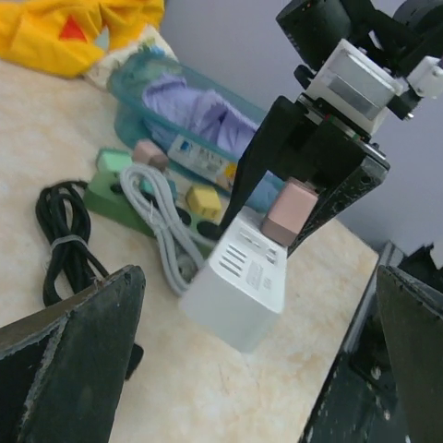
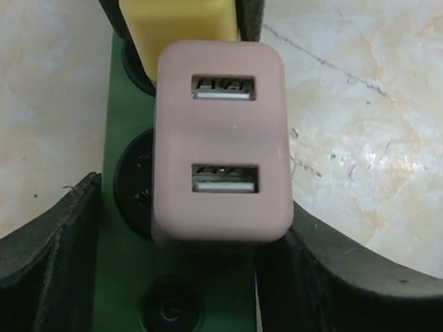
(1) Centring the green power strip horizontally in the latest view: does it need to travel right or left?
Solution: right
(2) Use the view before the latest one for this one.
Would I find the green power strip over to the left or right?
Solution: left
